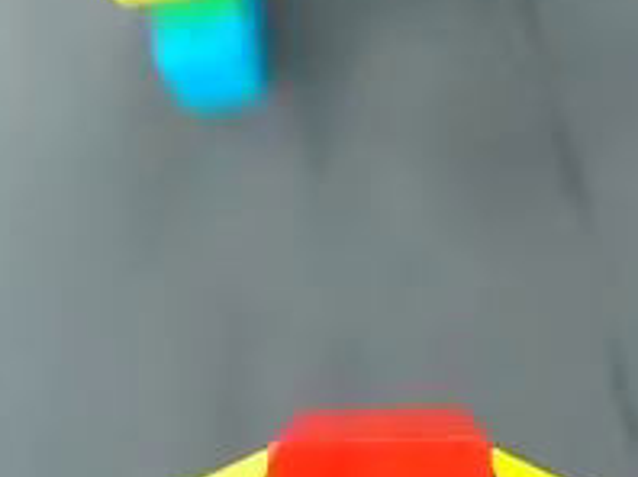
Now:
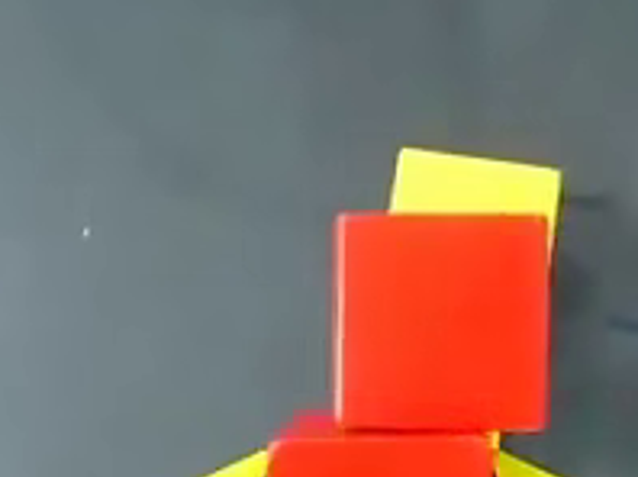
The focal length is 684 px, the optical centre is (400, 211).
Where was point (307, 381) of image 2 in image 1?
[137, 38]
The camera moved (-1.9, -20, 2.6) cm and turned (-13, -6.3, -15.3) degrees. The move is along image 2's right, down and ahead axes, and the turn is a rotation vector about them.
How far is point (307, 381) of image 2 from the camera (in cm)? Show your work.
Same point in image 1: (137, 38)
Lens distortion: too large to triangulate
Depth ~ 21.0 cm
